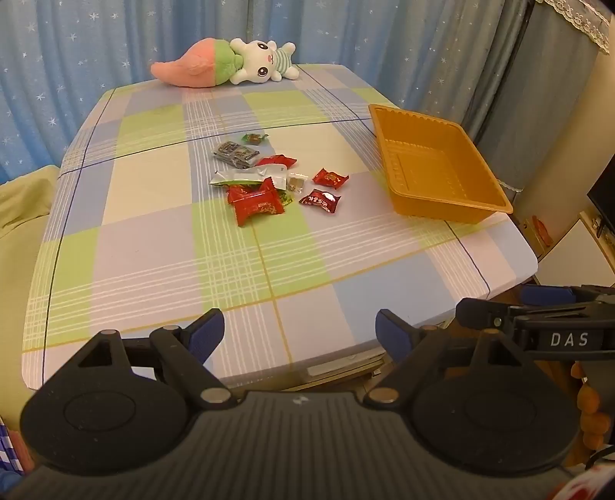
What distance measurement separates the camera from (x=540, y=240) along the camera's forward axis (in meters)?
1.165

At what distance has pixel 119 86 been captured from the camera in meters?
0.691

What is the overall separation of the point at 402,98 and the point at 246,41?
667 millimetres

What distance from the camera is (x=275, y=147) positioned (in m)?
0.491

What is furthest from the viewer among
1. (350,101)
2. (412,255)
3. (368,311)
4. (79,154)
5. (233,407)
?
(350,101)

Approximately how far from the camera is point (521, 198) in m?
1.340

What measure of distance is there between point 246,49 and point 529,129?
4.112ft

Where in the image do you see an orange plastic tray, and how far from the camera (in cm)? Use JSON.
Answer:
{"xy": [434, 200], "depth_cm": 34.9}

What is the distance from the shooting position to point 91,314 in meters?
0.270

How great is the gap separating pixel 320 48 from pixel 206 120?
57.4cm

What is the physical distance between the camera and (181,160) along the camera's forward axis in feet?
1.477

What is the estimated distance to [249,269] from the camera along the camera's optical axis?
1.101 feet

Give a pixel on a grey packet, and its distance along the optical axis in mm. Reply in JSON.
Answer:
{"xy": [235, 152], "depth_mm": 438}

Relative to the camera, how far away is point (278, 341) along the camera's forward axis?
11.21 inches

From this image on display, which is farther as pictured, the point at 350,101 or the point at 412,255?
the point at 350,101

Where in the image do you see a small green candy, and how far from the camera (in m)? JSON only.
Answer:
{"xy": [253, 139], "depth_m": 0.483}

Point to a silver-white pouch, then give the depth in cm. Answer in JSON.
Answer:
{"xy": [252, 176], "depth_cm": 40.1}

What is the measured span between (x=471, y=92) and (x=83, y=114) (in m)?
1.683

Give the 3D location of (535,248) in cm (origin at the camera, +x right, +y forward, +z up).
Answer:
(128.2, 117.7, -2.6)

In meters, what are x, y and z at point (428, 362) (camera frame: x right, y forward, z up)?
(0.037, 0.073, -0.035)

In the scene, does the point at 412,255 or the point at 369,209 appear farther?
the point at 369,209
